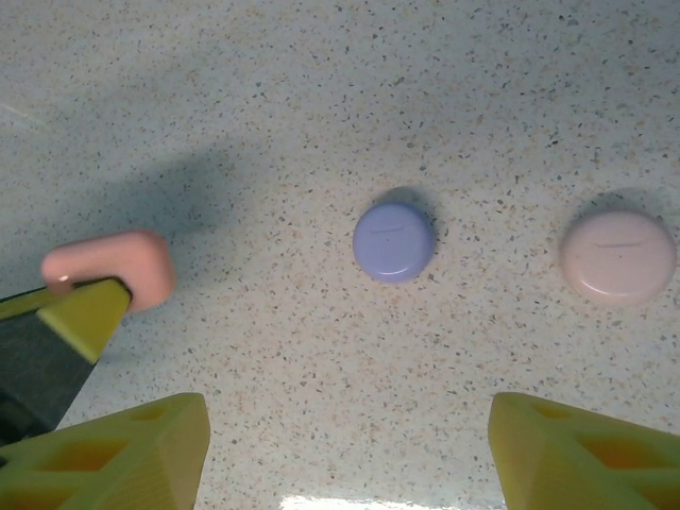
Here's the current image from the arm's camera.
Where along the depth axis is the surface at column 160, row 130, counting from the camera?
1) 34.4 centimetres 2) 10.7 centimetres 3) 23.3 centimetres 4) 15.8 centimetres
1)
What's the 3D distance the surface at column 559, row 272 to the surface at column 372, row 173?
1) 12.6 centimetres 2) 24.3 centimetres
1)
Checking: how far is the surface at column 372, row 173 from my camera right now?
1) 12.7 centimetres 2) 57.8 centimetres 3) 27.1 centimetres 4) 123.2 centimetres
3)
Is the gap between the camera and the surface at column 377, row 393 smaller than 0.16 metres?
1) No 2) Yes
1)
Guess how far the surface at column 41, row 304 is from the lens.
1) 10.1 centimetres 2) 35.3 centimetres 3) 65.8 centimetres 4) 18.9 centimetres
4)
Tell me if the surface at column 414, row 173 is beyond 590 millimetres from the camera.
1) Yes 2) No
2)
